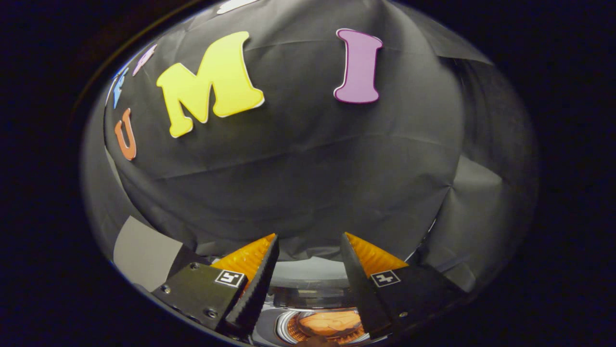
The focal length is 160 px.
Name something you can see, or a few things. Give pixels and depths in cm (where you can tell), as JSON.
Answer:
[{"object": "washing machine", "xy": [308, 284]}, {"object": "booth wall", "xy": [308, 159], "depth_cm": 46.4}]

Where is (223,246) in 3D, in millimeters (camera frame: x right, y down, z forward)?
(-626, 577, 844)

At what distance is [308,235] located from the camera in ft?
2.669

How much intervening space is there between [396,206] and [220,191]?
27.25 inches

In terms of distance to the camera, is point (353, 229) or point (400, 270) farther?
point (353, 229)

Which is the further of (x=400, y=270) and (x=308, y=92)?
(x=308, y=92)

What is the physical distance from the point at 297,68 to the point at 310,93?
3.45 inches

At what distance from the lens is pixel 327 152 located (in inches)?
17.70

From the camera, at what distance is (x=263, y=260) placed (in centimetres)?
9.3

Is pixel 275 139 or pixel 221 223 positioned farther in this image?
pixel 221 223

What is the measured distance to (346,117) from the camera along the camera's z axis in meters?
0.380

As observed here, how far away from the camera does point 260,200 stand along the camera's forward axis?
57.4 cm

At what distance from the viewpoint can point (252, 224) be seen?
69.0 centimetres

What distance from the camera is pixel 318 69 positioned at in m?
0.292

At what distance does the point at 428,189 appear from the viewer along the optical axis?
42.3 cm

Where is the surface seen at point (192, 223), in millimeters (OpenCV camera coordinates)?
(-703, 320, 655)

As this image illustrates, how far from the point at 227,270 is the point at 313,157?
416mm

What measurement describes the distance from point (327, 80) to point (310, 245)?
0.973 m
